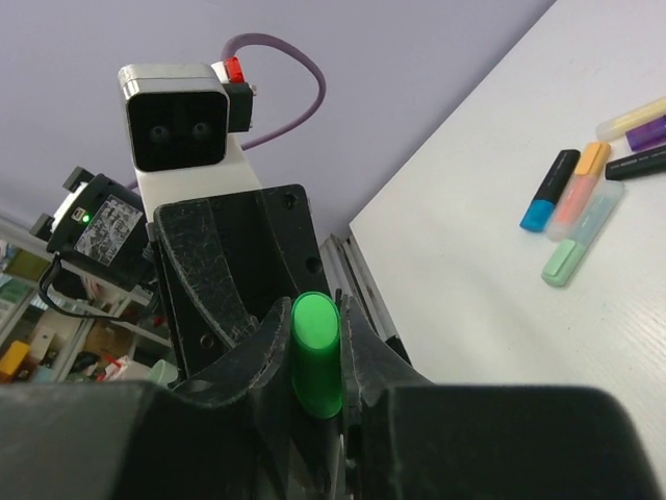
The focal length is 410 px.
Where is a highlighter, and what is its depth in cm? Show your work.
Location: (595, 155)
Edge pixels: (554, 241), (601, 143)
Size in the image = √((601 - 554)² + (241 - 143)²) = 109 px
Actual size ≈ 11.4 cm
Depth = focal length · actual size / size in the image = 410 · 11.4 / 109 = 42.9 cm
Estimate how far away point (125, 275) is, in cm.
24.6
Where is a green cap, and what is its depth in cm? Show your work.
Location: (315, 317)
Edge pixels: (314, 292), (318, 417)
Size in the image = √((318 - 314)² + (417 - 292)²) = 125 px
Actual size ≈ 3.8 cm
Depth = focal length · actual size / size in the image = 410 · 3.8 / 125 = 12.5 cm
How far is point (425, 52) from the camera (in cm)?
66.5
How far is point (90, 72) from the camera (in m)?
0.576
